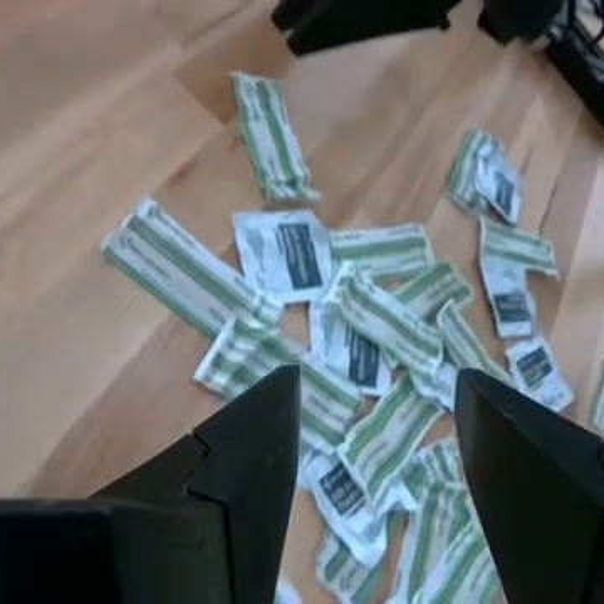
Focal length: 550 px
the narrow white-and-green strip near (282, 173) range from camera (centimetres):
31.0
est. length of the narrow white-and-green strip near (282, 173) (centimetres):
7.9
